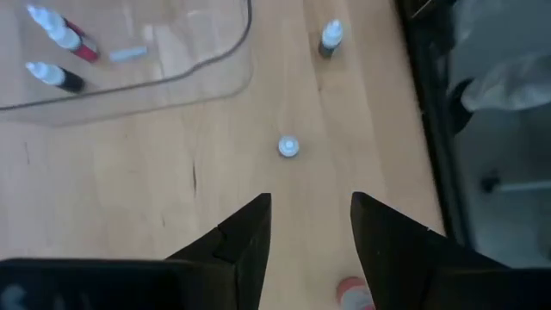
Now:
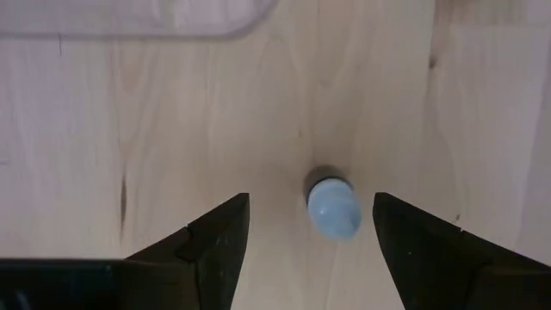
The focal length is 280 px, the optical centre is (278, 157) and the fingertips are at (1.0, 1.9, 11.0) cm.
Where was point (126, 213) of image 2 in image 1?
[196, 186]
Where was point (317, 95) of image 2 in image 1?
[275, 109]
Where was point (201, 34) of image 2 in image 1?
[222, 95]
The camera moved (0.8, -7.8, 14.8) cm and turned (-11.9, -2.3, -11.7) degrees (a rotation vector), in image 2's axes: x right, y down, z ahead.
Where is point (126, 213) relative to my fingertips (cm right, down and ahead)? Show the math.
In image 1: (196, 186)
Lens distortion: small
With the camera's turn undone = (196, 186) rotated by (11.9, 2.3, 11.7) degrees = (209, 112)
Parallax in y = 112 - 213 = -101 px
Pixels from centre = 112 - 157 = -45 px
Depth = (focal length * move down - pixels from centre * move ahead) / parallax = (280 * (-7.8) - (-45) * 14.8) / (-101) = (-2184 - (-666)) / (-101) = -1518 / (-101) = 15.0 cm
Right of the camera = (x - centre x) * depth / focal length = (126 - 278) * 15.0 / 280 = -8.1 cm
Down from the camera = (y - centre y) * depth / focal length = (213 - 157) * 15.0 / 280 = 3.0 cm
From the fingertips = (right, down, depth) - fingertips = (-8.1, 3.0, 15.0) - (1.0, 1.9, 11.0) = (-9.1, 1.1, 4.0) cm
Between the fingers? no
